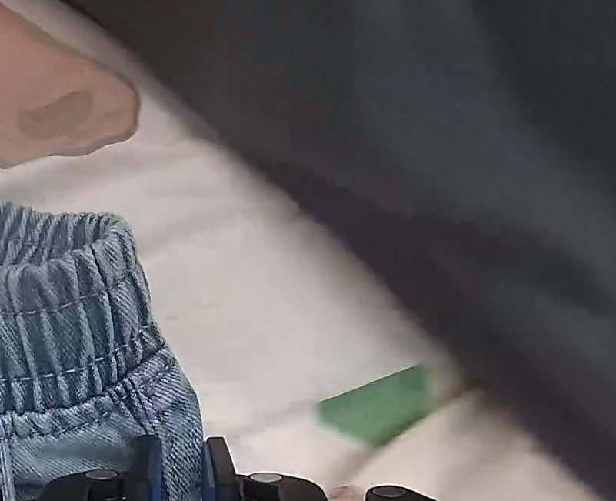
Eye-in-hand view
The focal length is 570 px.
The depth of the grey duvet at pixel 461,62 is 6.9 inches.
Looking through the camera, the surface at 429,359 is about 10.1 inches away.
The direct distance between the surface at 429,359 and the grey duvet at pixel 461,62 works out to 5.4 inches.
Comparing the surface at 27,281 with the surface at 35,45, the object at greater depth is the surface at 35,45.
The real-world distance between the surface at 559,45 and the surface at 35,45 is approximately 8.3 inches.
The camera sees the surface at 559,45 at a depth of 6.2 inches.
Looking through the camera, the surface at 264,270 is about 9.3 inches away.
